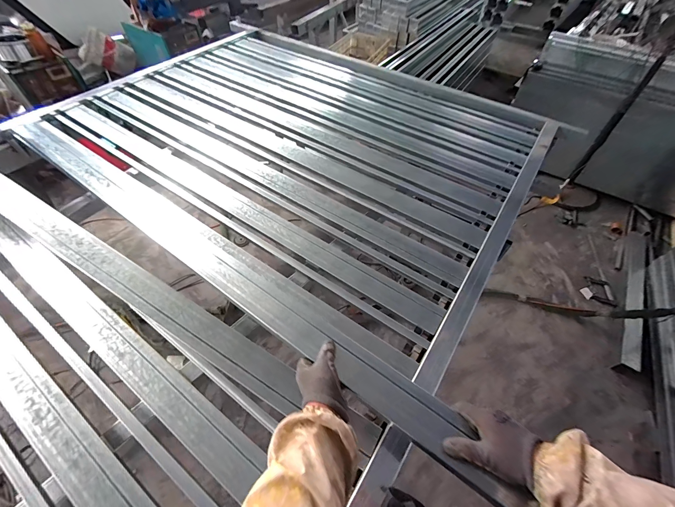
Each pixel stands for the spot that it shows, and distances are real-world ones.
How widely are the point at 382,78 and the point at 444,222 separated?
132.0 cm

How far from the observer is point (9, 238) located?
0.876 m

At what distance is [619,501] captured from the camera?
0.341 metres

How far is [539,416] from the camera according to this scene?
1.352 meters

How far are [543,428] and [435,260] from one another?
109.5cm

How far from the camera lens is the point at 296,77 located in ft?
5.589

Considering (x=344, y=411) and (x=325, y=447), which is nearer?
(x=325, y=447)

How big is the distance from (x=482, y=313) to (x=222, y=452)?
1.484 metres

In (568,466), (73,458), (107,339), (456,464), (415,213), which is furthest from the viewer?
(415,213)

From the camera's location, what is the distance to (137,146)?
1.212 meters

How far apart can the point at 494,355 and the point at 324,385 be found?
141.1cm

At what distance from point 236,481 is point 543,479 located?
483 millimetres

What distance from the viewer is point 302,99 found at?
152.2 centimetres

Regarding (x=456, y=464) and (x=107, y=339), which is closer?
(x=456, y=464)

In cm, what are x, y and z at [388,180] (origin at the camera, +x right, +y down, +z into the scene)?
(18.8, -26.9, 111.2)

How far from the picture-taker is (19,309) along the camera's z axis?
0.741m

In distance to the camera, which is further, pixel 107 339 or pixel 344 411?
pixel 107 339

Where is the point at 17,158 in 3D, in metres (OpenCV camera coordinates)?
(-1.301, -0.387, 1.228)

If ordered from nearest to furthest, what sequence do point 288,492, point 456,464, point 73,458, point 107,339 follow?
point 288,492 → point 456,464 → point 73,458 → point 107,339

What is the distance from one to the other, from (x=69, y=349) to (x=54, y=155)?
0.656 meters

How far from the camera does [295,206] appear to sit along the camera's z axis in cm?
98.4

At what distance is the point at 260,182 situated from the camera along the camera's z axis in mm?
1041

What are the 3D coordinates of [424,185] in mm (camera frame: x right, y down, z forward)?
(312, -245, 1084)
